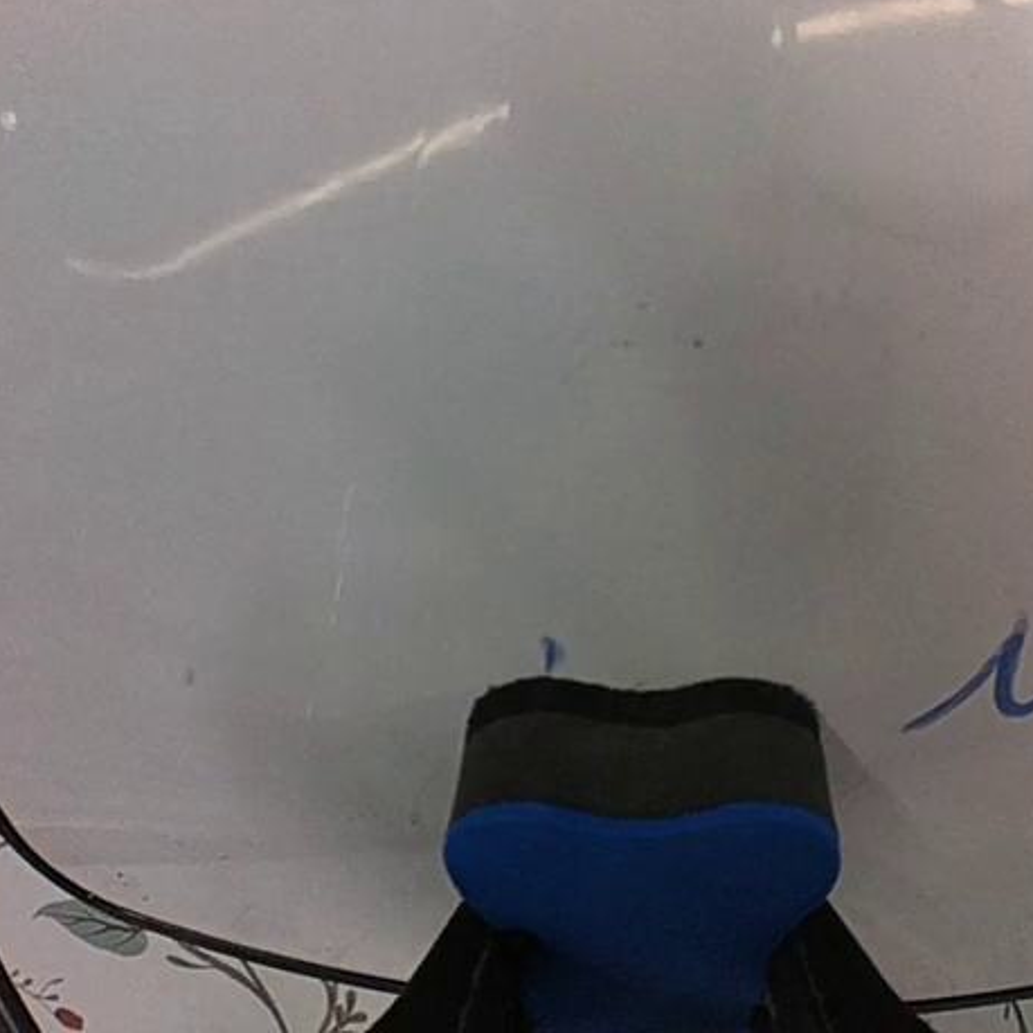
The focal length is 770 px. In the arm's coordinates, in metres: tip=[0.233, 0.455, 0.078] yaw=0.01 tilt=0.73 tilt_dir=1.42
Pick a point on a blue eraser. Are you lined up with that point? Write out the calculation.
Blue eraser: at (640, 842)
Spot straight below the gripper: (642, 881)
Error right in the image ≈ -0.005 m
Error up in the image ≈ 0.011 m
Image right, in the arm's axes = (cos(yaw), sin(yaw)) = (cos(0.01), sin(0.01)) = (1.000, 0.010)
Image up, in the arm's axes = (-sin(yaw), cos(yaw)) = (-0.010, 1.000)
Move = error right * image right + error up * image up = -0.005 * (1.000, 0.010) + 0.011 * (-0.010, 1.000) = (-0.005, 0.011) m
Target = tip + move = (0.233, 0.455) + (-0.005, 0.011) = (0.228, 0.466) m
Distance to move = sqrt((-0.005)^2 + 0.011^2) = 0.012 m
Lined up (within 0.02 m)? 0.012 < 0.02, so yes
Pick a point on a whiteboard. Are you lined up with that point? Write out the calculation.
Whiteboard: at (586, 336)
Spot straight below the gripper: (642, 881)
Error right in the image ≈ -0.010 m
Error up in the image ≈ 0.054 m
Image right, in the arm's axes = (cos(yaw), sin(yaw)) = (cos(0.01), sin(0.01)) = (1.000, 0.010)
Image up, in the arm's axes = (-sin(yaw), cos(yaw)) = (-0.010, 1.000)
Move = error right * image right + error up * image up = -0.010 * (1.000, 0.010) + 0.054 * (-0.010, 1.000) = (-0.011, 0.054) m
Target = tip + move = (0.233, 0.455) + (-0.011, 0.054) = (0.222, 0.509) m
Distance to move = sqrt((-0.011)^2 + 0.054^2) = 0.055 m
Lined up (within 0.02 m)? 0.055 >= 0.02, so no
